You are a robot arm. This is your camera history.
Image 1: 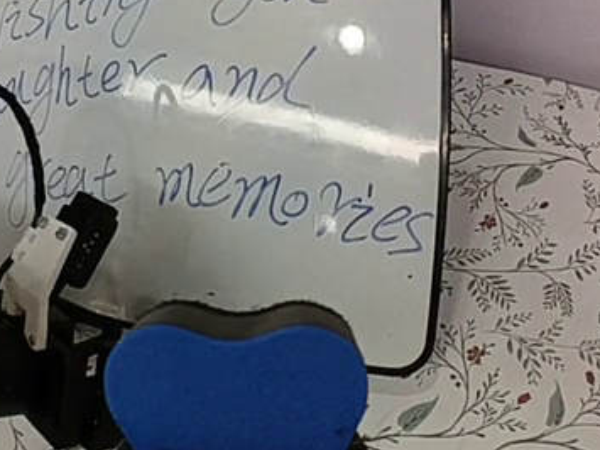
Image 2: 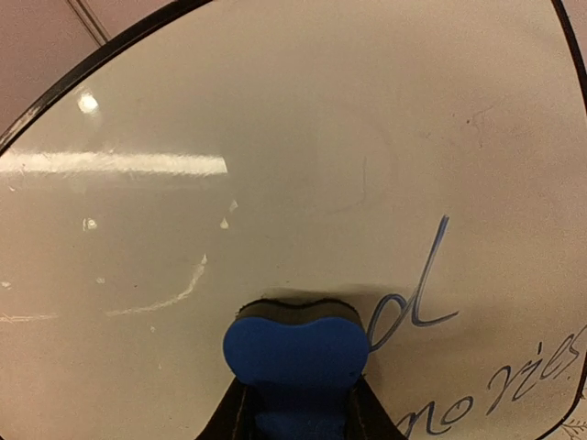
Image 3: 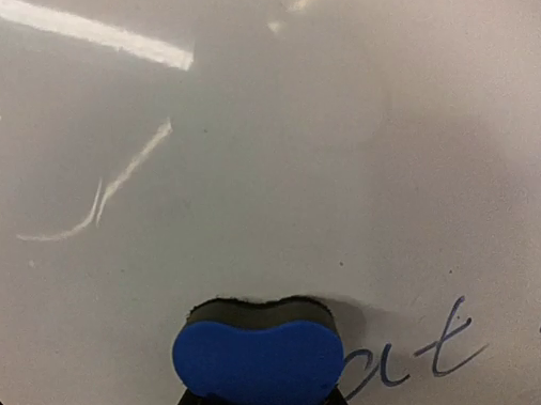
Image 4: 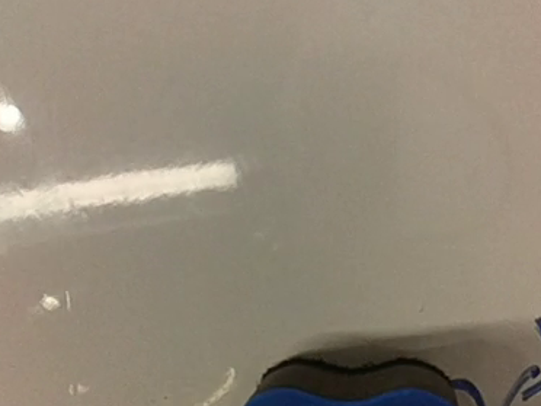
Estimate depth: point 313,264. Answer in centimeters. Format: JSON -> {"result_cm": 9.4}
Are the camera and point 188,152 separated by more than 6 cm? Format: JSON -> {"result": true}
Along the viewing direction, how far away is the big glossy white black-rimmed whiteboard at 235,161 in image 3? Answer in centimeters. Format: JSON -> {"result_cm": 8.1}
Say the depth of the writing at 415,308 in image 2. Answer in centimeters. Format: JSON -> {"result_cm": 10.1}
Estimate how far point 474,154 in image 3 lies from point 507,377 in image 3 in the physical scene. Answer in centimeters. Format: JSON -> {"result_cm": 10.0}
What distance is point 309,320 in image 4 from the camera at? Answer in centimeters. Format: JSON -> {"result_cm": 9.5}
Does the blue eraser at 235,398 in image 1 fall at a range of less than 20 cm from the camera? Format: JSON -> {"result": true}
